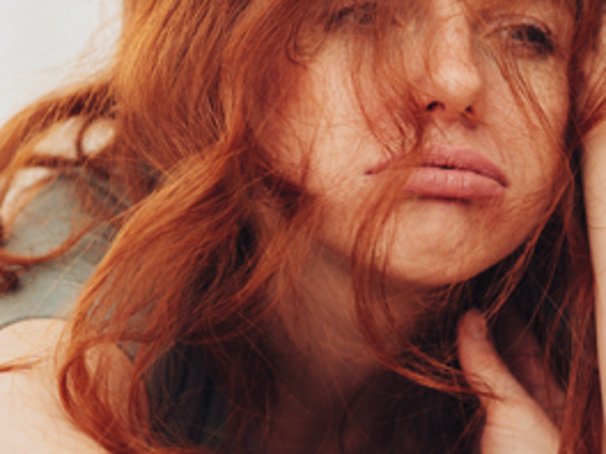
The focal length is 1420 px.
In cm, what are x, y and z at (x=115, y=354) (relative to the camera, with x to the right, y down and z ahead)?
(-9, 6, 71)

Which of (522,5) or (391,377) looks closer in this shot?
(522,5)

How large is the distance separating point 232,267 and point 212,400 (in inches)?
4.7

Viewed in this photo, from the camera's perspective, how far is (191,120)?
0.77 metres

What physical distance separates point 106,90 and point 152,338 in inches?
8.3

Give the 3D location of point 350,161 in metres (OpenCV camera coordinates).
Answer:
(0.02, -0.04, 0.76)

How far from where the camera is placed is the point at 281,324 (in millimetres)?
903

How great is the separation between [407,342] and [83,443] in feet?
0.89

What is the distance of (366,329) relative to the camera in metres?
0.80

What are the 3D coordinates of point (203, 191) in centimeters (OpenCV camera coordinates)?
(-5, -2, 73)

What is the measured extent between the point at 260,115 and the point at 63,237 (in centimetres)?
13

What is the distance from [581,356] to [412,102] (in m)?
0.19

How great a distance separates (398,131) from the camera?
0.75 metres

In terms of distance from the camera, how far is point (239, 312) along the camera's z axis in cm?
83

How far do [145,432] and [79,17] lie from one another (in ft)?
4.08

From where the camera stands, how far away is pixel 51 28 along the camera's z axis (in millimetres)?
1888

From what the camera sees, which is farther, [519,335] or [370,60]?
[519,335]

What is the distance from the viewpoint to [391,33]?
77cm

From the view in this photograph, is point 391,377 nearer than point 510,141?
No

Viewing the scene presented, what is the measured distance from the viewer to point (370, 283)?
0.80 m

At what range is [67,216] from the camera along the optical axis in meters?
0.81
